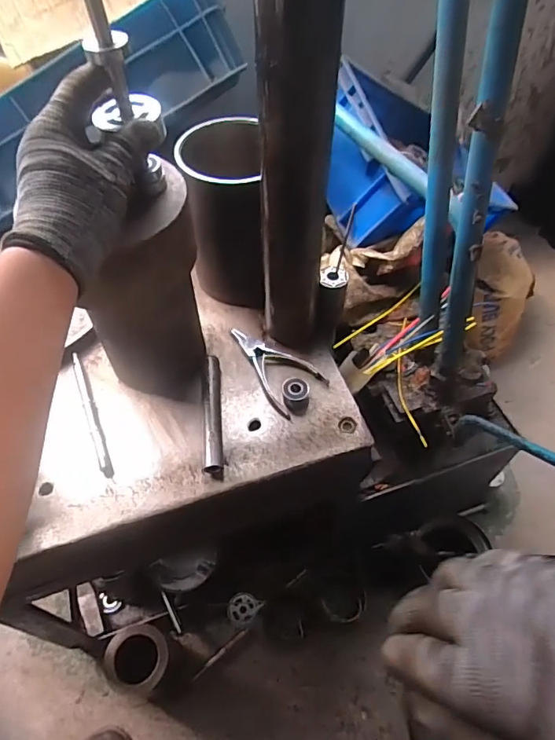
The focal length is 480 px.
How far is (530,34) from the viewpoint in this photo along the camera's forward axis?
42.11 inches

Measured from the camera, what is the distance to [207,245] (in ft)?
1.894

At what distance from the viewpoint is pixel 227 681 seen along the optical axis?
2.492ft

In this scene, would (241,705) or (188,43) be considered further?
(241,705)

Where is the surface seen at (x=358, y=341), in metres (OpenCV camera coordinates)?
(0.122, -0.043, 0.733)

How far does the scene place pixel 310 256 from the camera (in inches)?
20.11

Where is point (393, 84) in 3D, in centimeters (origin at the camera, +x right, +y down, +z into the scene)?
(23.5, -57.9, 98.1)

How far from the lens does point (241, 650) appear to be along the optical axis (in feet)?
2.546

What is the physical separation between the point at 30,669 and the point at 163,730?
0.239 m

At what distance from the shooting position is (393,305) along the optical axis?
76.5 centimetres

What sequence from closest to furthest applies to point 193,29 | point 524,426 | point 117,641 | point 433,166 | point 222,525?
point 433,166 < point 193,29 < point 117,641 < point 222,525 < point 524,426

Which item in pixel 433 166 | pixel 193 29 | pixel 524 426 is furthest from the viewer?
pixel 524 426

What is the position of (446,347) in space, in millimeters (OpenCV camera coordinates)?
(210, -28, 602)

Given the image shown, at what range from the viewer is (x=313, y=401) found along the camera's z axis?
0.554 meters

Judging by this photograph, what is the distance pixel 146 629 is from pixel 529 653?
622 millimetres

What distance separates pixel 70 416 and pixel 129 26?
465 mm

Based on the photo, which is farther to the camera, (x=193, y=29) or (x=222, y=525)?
(x=222, y=525)

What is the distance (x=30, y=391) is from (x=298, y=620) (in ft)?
2.160

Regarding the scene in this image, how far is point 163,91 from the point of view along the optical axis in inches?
24.54

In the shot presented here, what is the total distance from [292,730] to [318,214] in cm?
74.2

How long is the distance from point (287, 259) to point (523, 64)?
3.412 feet

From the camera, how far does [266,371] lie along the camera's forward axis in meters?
0.575

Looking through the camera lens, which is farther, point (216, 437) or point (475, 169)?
point (216, 437)
